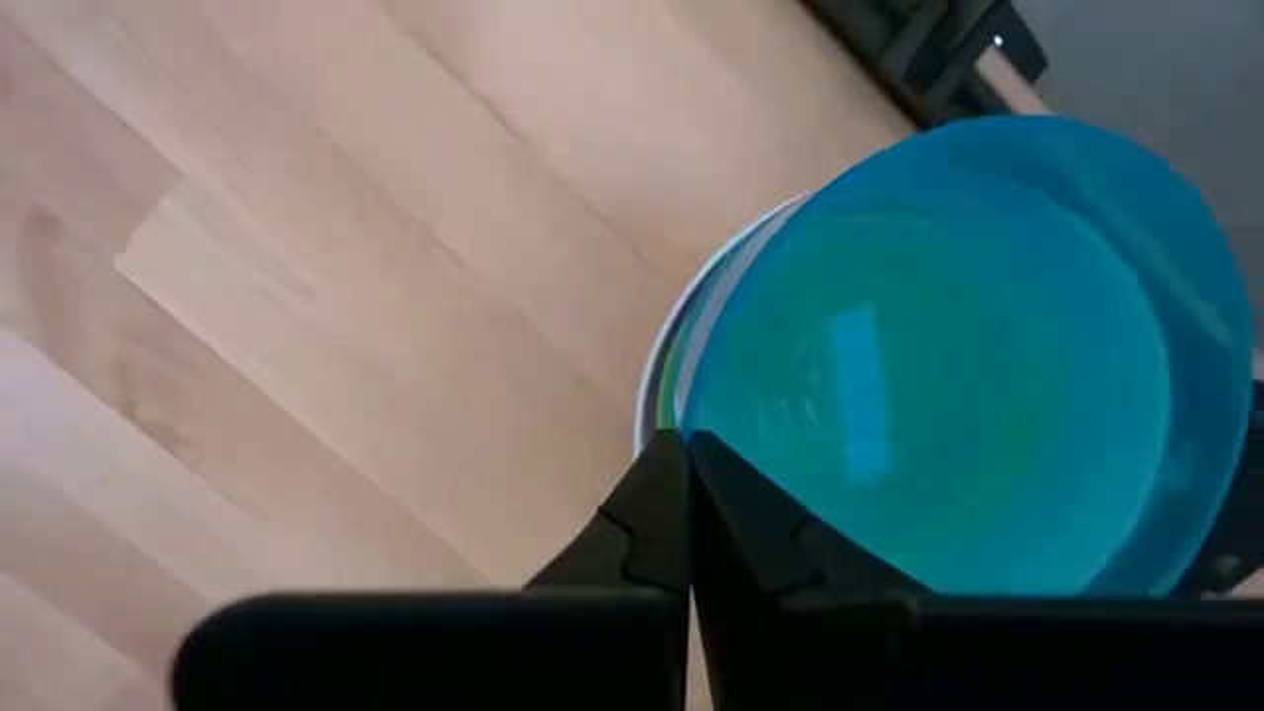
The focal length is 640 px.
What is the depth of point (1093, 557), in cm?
14.3
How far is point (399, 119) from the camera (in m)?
0.23
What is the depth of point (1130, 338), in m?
0.14
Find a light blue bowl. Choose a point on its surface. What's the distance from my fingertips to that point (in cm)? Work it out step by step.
Where the fingertips would meet: at (692, 465), depth ~ 10.9 cm
Light blue bowl: at (972, 374), depth ~ 14.4 cm
Forward = object depth - fingertip depth = 14.4 - 10.9 = 3.5 cm
Right of the fingertips ~ 6.7 cm
Down from the fingertips ~ -1.4 cm
Distance = sqrt(forward**2 + right**2 + down**2) = sqrt(3.5**2 + 6.7**2 + (-1.4)**2) = 7.7 cm
